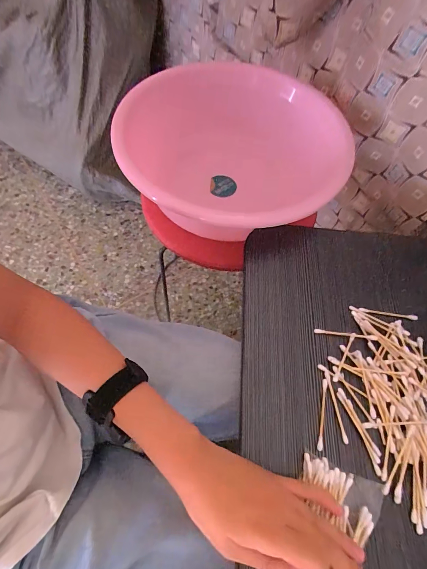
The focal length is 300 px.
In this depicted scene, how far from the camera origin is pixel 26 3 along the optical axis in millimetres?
728

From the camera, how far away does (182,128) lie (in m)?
0.55

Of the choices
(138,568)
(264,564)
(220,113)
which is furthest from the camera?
(220,113)

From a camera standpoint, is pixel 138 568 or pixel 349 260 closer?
pixel 138 568

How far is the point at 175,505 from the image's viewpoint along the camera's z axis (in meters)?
0.31

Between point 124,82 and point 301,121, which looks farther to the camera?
point 124,82

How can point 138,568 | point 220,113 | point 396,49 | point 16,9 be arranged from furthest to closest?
1. point 16,9
2. point 220,113
3. point 396,49
4. point 138,568

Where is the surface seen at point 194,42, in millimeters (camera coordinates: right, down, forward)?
(-54, -659, 822)

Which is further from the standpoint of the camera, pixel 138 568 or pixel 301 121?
pixel 301 121

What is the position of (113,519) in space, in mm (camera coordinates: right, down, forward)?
(-103, 243, 297)

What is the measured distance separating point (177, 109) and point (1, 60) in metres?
0.59

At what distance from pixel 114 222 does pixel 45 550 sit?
0.87 metres

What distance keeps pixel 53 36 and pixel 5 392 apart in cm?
84.3

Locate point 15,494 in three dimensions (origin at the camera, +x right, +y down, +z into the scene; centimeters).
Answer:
(-19.4, 20.5, 27.8)

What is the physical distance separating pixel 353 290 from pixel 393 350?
0.15 metres

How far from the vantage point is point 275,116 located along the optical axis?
514 millimetres

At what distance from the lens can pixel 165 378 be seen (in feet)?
1.13

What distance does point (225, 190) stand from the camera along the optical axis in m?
0.54

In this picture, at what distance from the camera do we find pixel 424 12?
382 millimetres

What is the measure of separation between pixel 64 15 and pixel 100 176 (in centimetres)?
35.7

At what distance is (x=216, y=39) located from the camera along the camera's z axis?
2.601 ft

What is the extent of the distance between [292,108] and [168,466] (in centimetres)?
53.1

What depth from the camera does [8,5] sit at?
2.270ft
